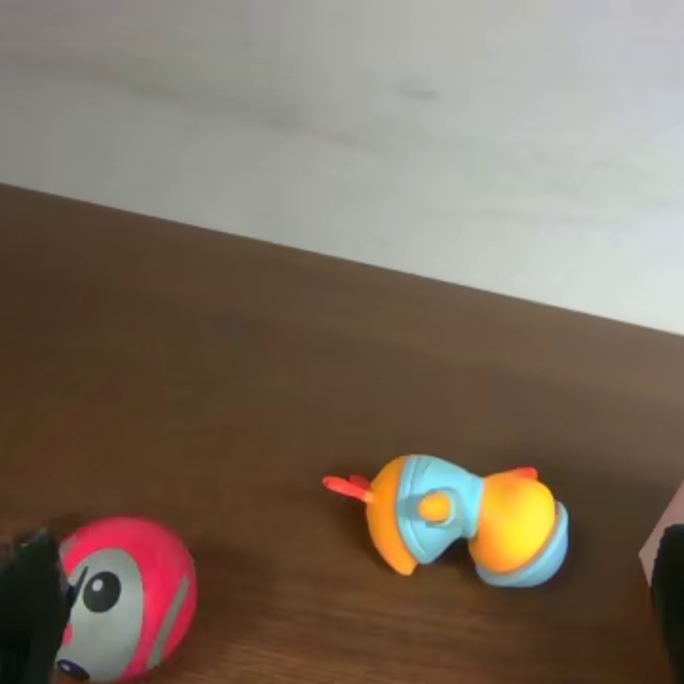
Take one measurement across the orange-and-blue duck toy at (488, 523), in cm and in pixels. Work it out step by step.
Actual size ~ 9.6 cm
Edges: (368, 509), (566, 533)
Size in the image = sqrt((566 - 368)**2 + (533 - 509)**2) = 199 px
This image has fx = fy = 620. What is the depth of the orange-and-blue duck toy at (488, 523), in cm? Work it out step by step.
Depth = focal length * actual size / size in the image = 620 * 9.6 / 199 = 29.9 cm
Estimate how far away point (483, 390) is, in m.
0.46
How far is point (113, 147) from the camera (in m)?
0.60
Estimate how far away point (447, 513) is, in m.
0.28
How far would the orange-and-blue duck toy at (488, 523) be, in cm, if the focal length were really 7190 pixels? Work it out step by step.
Depth = focal length * actual size / size in the image = 7190 * 9.6 / 199 = 346.9 cm
